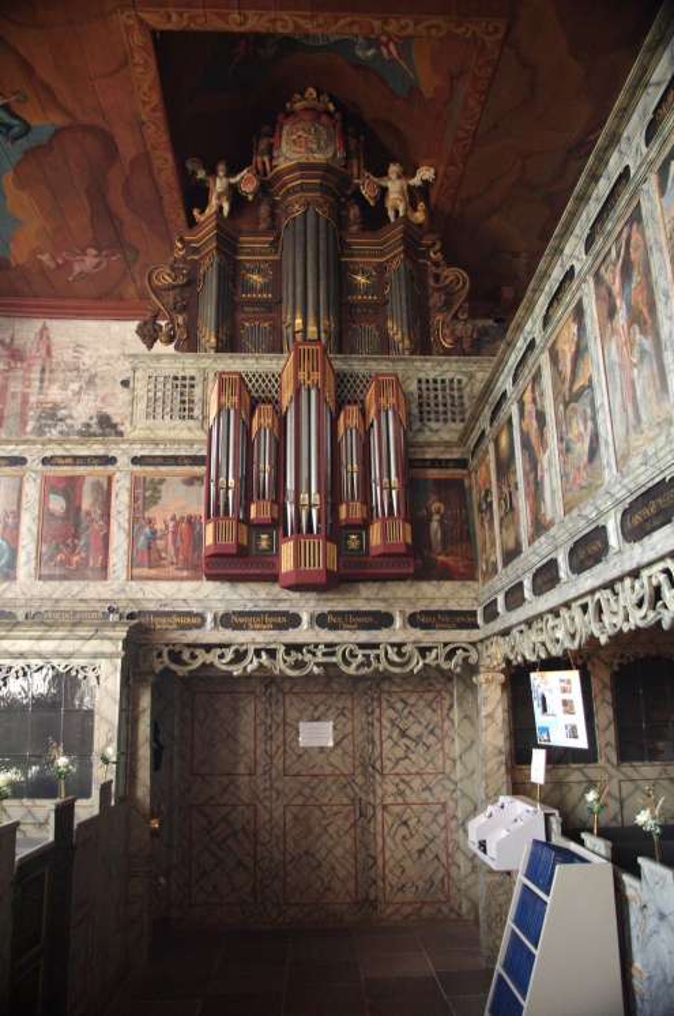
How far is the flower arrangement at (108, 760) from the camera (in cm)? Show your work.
Edge pixels: (108, 745), (114, 781)
Actual size ≈ 38.7 cm
Apparent size = √((114 - 108)² + (781 - 745)²) = 36 px
Focal length ≈ 790 px
Depth = focal length × actual size / apparent size = 790 × 38.7 / 36 = 849.3 cm
